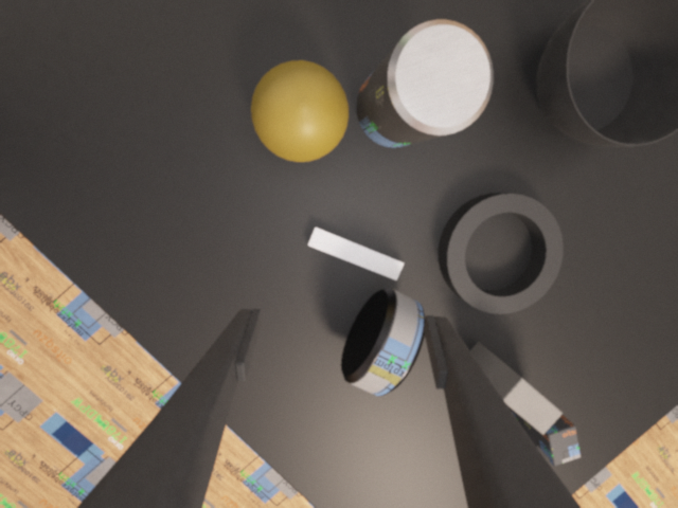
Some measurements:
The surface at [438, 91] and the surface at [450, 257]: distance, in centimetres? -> 16.2 centimeters.
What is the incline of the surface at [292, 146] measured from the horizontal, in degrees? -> 50°.
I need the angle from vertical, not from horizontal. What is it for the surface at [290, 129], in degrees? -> 60°.
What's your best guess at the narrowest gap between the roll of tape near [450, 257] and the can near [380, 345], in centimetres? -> 3.8 centimeters.
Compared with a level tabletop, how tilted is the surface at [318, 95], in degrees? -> 21°.
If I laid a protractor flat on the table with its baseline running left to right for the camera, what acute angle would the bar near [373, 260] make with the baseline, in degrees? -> 23°.
